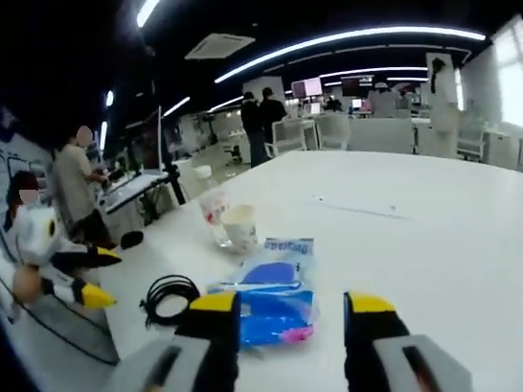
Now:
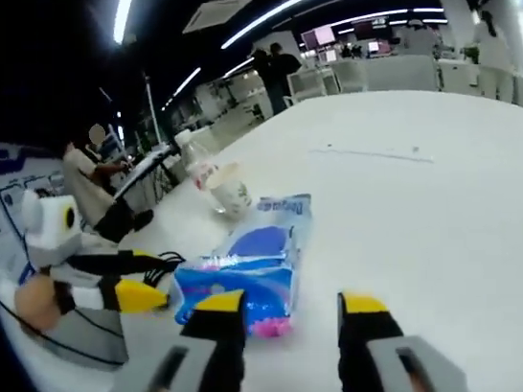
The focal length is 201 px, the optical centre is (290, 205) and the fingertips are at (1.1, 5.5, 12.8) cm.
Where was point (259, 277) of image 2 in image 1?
[284, 297]
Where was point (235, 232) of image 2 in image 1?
[245, 264]
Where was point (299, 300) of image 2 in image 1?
[318, 315]
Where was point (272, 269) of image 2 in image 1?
[296, 291]
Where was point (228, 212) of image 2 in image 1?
[236, 247]
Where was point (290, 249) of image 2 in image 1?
[301, 280]
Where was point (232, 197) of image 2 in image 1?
[244, 235]
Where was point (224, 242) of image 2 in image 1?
[236, 271]
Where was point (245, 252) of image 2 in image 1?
[259, 281]
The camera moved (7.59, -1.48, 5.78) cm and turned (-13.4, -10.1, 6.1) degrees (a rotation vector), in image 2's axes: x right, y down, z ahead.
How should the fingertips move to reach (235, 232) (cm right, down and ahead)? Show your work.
Match in image 1: (245, 264)
Lens distortion: small
Without the rotation = (245, 264) rotated by (13.4, 10.1, -6.1) degrees = (286, 217)
Parallax in x = 286 - 235 = 51 px
Pixels from centre = 286 - 290 = -4 px
Depth = (focal length * move right - pixels from centre * move ahead) / parallax = (201 * 7.59 - (-4) * 5.78) / 51 = (1525.59 - (-23.12)) / 51 = 1548.71 / 51 = 30.4 cm
Right of the camera ~ -8.6 cm
Down from the camera ~ 4.2 cm
From the fingertips = (right, down, depth) - fingertips = (-8.6, 4.2, 30.4) - (1.1, 5.5, 12.8) = (-9.7, -1.3, 17.6) cm
Between the fingers? no
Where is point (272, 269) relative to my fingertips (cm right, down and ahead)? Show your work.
Match in image 1: (296, 291)
Lens distortion: small
Without the rotation = (296, 291) rotated by (13.4, 10.1, -6.1) degrees = (337, 238)
Parallax in x = 337 - 272 = 65 px
Pixels from centre = 337 - 290 = 47 px
Depth = (focal length * move right - pixels from centre * move ahead) / parallax = (201 * 7.59 - 47 * 5.78) / 65 = (1525.59 - 271.66) / 65 = 1253.93 / 65 = 19.3 cm
Right of the camera ~ -1.8 cm
Down from the camera ~ 6.4 cm
From the fingertips = (right, down, depth) - fingertips = (-1.8, 6.4, 19.3) - (1.1, 5.5, 12.8) = (-2.9, 0.9, 6.5) cm
Between the fingers? no
